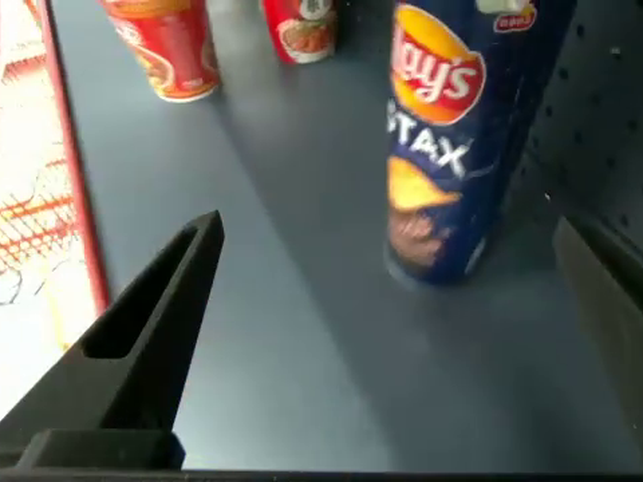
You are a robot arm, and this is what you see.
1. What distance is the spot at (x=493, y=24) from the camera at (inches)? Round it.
around 6 inches
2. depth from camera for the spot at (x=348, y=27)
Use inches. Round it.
around 19 inches
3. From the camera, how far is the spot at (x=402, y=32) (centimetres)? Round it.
around 18 centimetres
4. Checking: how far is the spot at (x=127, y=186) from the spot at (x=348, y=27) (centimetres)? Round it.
around 29 centimetres
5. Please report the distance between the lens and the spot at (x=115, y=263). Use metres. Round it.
around 0.35 metres
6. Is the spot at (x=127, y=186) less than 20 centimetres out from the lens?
no
